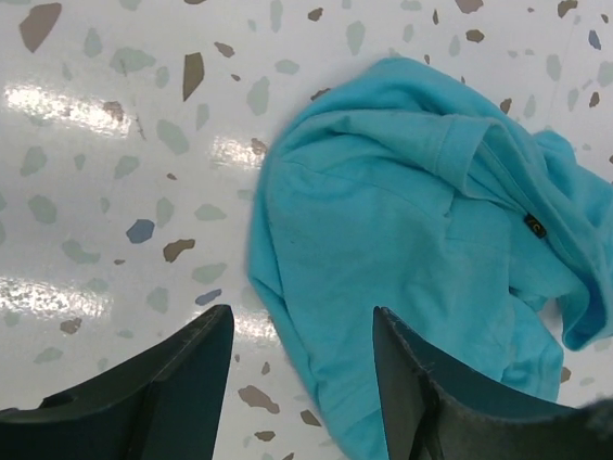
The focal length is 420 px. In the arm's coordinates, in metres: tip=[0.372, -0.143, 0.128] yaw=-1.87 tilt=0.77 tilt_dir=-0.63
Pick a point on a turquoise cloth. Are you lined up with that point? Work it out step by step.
Turquoise cloth: at (400, 187)
Spot straight below the gripper: (255, 264)
Error right in the picture ~ 0.073 m
Error up in the picture ~ 0.045 m
Picture right, in the arm's axes = (cos(yaw), sin(yaw)) = (cos(-1.87), sin(-1.87)) = (-0.295, -0.956)
Picture up, in the arm's axes = (-sin(yaw), cos(yaw)) = (0.956, -0.295)
Move = error right * picture right + error up * picture up = 0.073 * (-0.295, -0.956) + 0.045 * (0.956, -0.295) = (0.021, -0.083) m
Goal = tip + move = (0.372, -0.143) + (0.021, -0.083) = (0.393, -0.226) m
Distance to move = sqrt(0.021**2 + (-0.083)**2) = 0.086 m
Lined up (within 0.02 m)? 0.086 >= 0.02, so no
